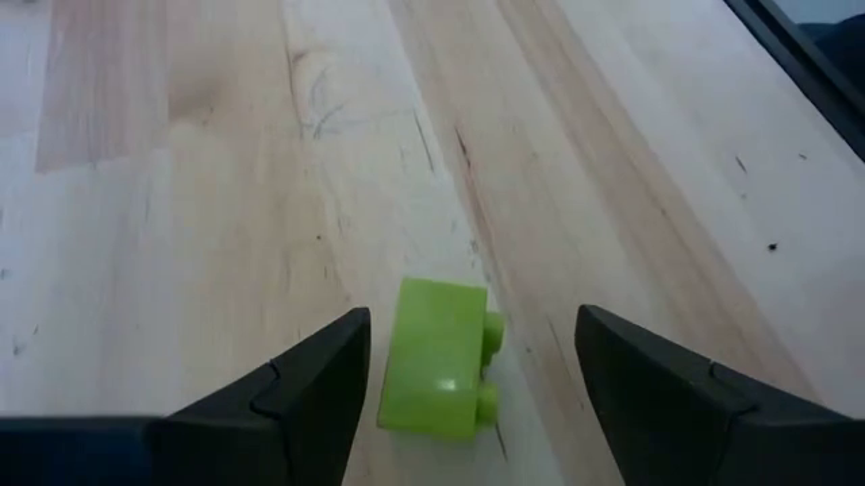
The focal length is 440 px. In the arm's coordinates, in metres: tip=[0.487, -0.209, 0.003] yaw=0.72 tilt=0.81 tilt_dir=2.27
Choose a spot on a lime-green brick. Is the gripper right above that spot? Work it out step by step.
Lime-green brick: at (433, 362)
Spot straight below the gripper: (476, 323)
Gap right in the image ≈ -0.011 m
Gap up in the image ≈ -0.013 m
Image right, in the arm's axes = (cos(yaw), sin(yaw)) = (cos(0.72), sin(0.72)) = (0.752, 0.659)
Image up, in the arm's axes = (-sin(yaw), cos(yaw)) = (-0.659, 0.752)
Move = gap right × image right + gap up × image up = -0.011 × (0.752, 0.659) + (-0.013) × (-0.659, 0.752) = (0.000, -0.017) m
Target = tip + move = (0.487, -0.209) + (0.000, -0.017) = (0.487, -0.226) m
Distance to move = √(0.000² + (-0.017)²) = 0.017 m
Lined up (within 0.02 m)? 0.017 < 0.02, so yes
